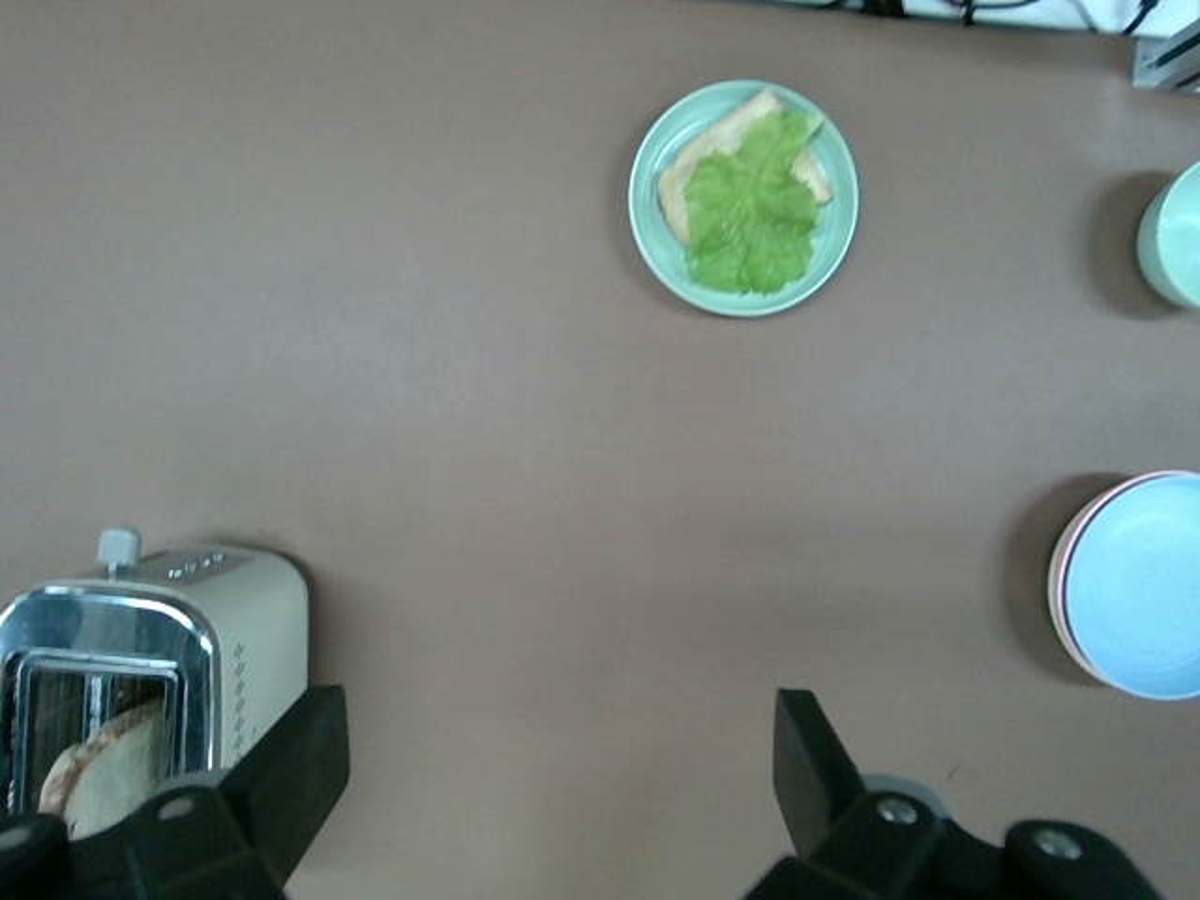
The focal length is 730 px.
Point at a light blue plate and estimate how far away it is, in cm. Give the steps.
Pixel: (1131, 591)
Edge pixels: (1132, 484), (1132, 692)
Size in pixels = 692 − 484 = 208 px
Physical size ≈ 18.6 cm
Depth = focal length × physical size ÷ size in pixels = 730 × 18.6 ÷ 208 = 65.3 cm
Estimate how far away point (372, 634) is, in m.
0.652
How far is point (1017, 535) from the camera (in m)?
0.666
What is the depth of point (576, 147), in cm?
63.9
